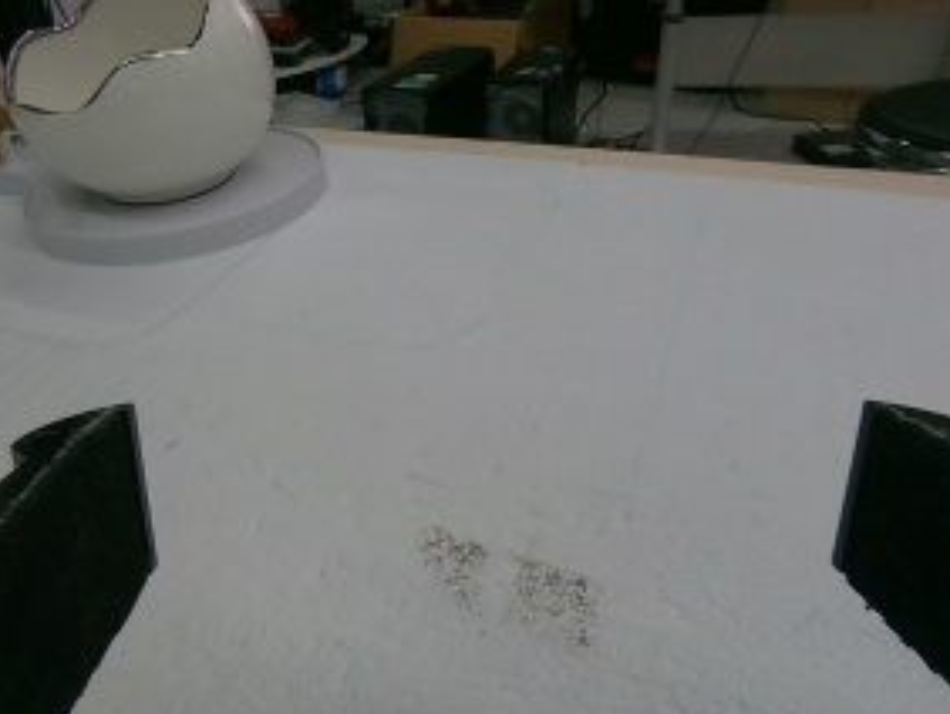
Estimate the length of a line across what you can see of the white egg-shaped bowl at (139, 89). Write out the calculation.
Real size ~ 13.2 cm
Edge pixels: (8, 101), (271, 101)
Apparent size = 271 - 8 = 263 px
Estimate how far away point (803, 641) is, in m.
0.176
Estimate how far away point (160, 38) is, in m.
0.411
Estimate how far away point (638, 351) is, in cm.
27.2
